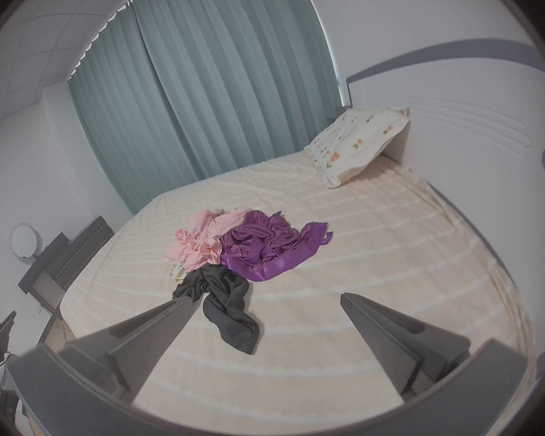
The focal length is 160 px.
[INFO] point (x=285, y=123) depth: 136 cm.
[INFO] d(point (x=122, y=159), point (x=178, y=168)): 105 cm.
[INFO] est. distance point (x=187, y=170) to point (x=285, y=123): 119 cm.
[INFO] distance from camera to point (x=118, y=198): 201 cm.
[INFO] point (x=122, y=159) or point (x=374, y=253) in front: Point (x=374, y=253).
[INFO] distance from point (x=127, y=217) to point (x=118, y=198): 37 cm.
[INFO] lens-to-point (x=187, y=170) distance: 168 cm.
[INFO] point (x=178, y=168) distance to camera: 168 cm.
